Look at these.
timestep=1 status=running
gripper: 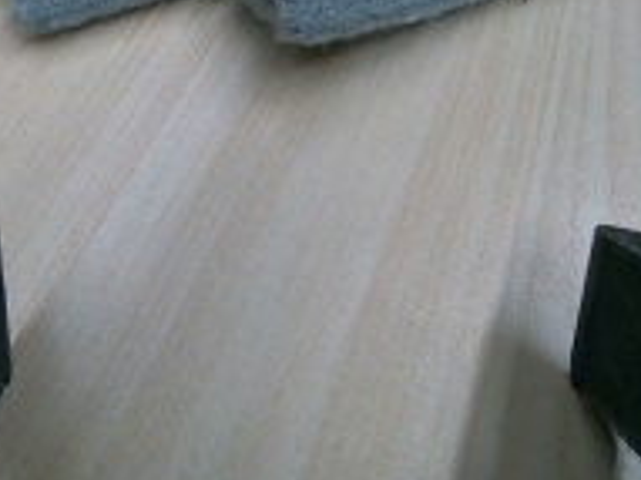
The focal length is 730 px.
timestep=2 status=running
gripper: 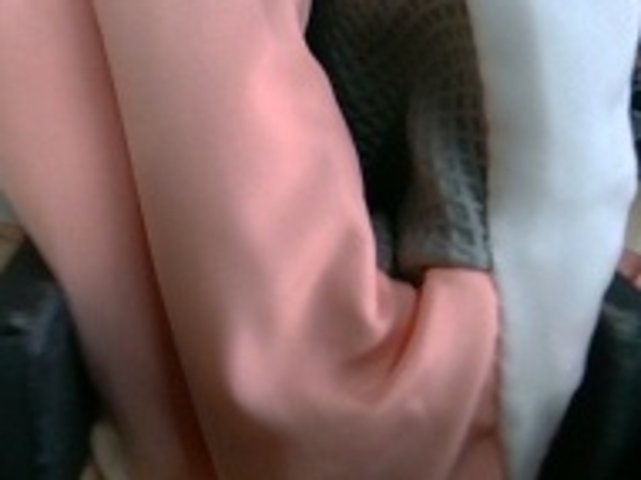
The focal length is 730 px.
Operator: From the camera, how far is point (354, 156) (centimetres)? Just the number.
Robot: 7.0
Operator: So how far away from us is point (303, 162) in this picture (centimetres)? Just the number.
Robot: 6.5
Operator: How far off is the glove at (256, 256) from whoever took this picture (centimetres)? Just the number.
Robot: 6.5
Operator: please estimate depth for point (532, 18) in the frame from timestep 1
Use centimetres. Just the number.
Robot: 14.0
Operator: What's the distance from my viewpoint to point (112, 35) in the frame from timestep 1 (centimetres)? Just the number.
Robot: 12.8
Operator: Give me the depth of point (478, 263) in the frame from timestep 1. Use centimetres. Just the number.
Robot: 11.5
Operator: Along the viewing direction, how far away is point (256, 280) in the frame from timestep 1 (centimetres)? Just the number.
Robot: 11.0
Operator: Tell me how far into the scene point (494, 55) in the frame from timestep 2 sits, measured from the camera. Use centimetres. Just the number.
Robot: 6.3
